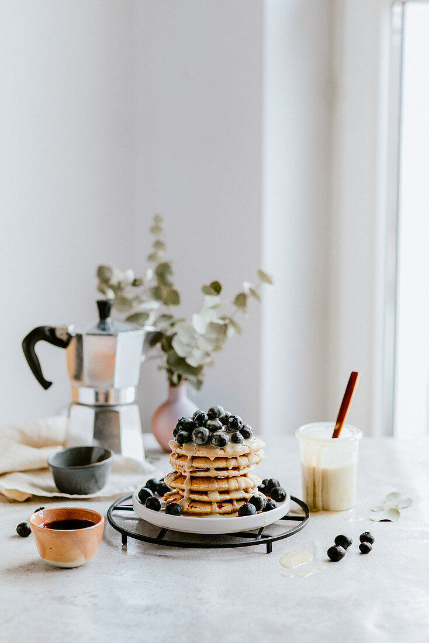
Question: What does the plastic cup @ x=328, y=465 measure across (centimeters)? Round it.
Answer: Approximately 6 cm.

Question: What is the true 3D distance from the pink ceramic vase @ x=171, y=414 to the black wire trivet @ x=204, y=538 (centimeters)? Round it.
Answer: Approximately 37 cm.

Question: Width across the terracotta bowl @ x=66, y=538, please. Answer in centimeters. Round it.
Answer: Approximately 6 cm.

Question: Need depth of the white ceramic plate @ x=210, y=521 from the camera. Answer in centimeters. Round it.
Answer: Approximately 98 cm.

